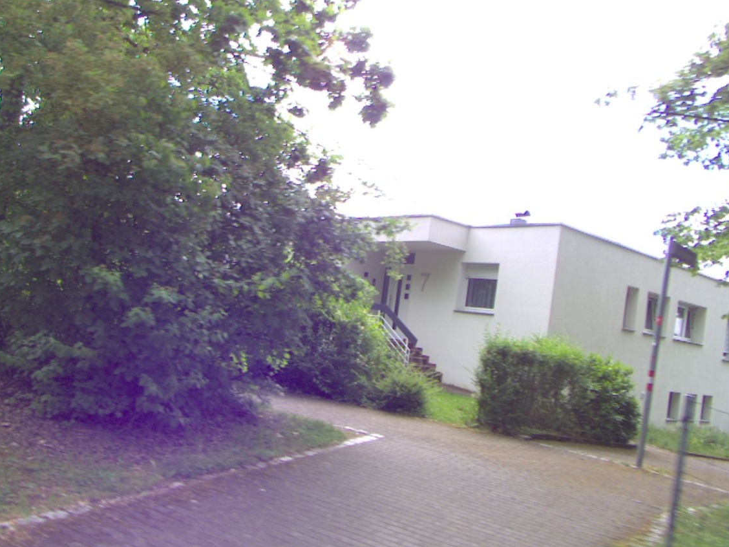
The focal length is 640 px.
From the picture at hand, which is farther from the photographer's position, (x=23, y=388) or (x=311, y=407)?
(x=311, y=407)

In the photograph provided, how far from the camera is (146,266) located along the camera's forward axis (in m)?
5.26

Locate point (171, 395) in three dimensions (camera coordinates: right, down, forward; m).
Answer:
(-1.74, 1.06, 5.55)

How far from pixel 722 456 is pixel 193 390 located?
42.1ft

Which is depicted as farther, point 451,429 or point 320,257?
point 451,429

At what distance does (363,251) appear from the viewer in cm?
759

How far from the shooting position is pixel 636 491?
7399 mm

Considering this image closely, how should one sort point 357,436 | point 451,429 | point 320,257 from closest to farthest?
point 357,436, point 320,257, point 451,429

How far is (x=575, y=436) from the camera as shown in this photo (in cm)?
1043

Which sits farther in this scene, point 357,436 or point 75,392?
point 357,436

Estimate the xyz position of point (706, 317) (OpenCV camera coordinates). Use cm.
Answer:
(1030, 134, 2108)

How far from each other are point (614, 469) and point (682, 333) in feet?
45.3

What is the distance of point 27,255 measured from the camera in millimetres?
5297

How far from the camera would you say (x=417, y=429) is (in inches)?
354

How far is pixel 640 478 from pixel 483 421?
8.20ft

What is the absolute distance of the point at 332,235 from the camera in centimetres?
702

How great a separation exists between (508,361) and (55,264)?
6.80 metres

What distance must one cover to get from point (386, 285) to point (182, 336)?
1441 cm

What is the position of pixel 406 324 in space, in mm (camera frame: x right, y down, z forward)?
(1145, 1432, 18563)

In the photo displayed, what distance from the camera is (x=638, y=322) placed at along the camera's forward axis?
18076mm

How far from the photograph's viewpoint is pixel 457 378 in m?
16.8

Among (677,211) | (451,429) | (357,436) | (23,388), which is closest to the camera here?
(23,388)

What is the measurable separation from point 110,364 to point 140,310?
2.60ft
